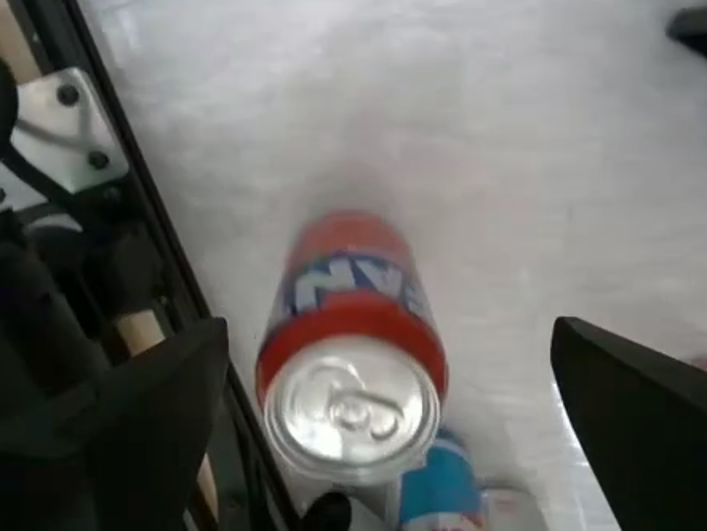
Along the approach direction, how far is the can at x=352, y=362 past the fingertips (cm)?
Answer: 3.5 cm.
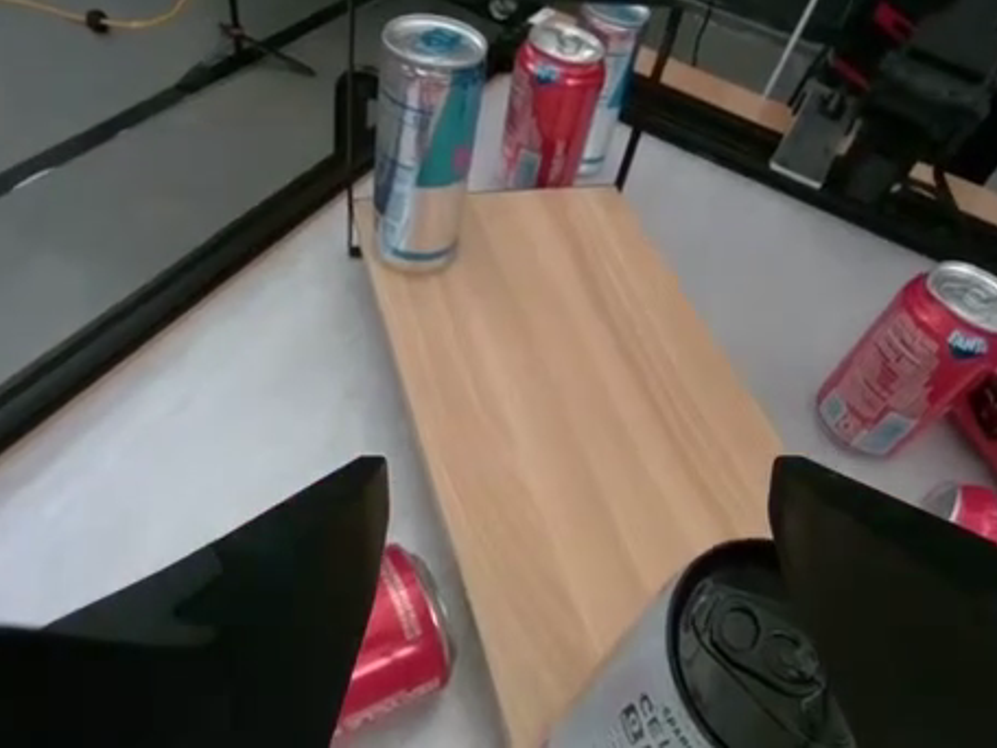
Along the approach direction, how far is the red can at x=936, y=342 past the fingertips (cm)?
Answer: 26.7 cm.
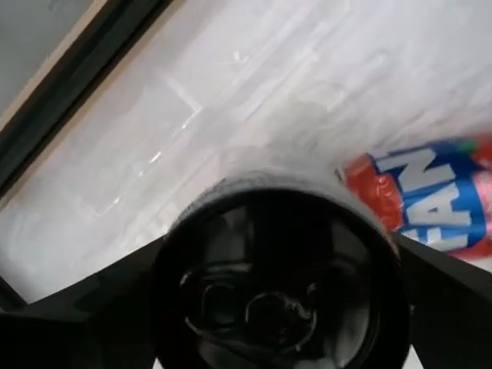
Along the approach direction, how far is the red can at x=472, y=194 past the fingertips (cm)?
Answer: 4.2 cm.
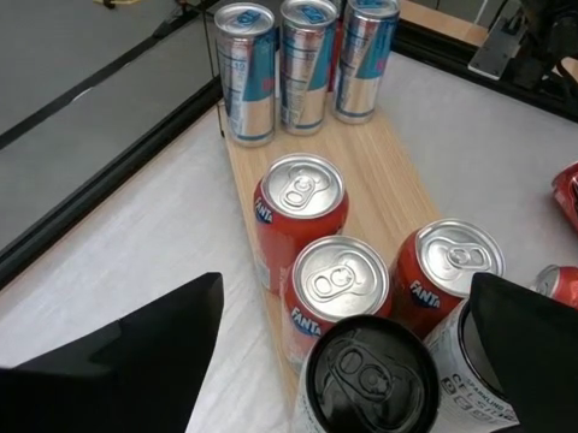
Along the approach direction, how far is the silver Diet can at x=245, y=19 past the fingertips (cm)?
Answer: 28.0 cm.
